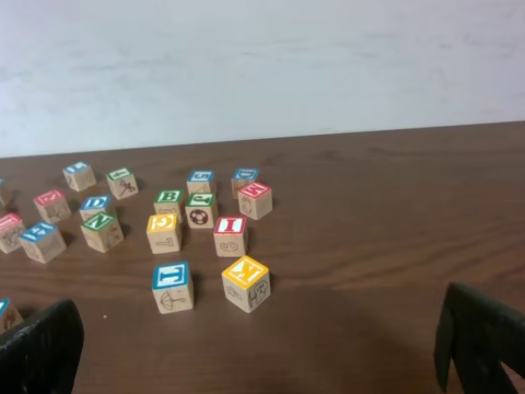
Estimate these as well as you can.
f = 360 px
The cube at (x=245, y=275) has a depth from the camera of 30cm.
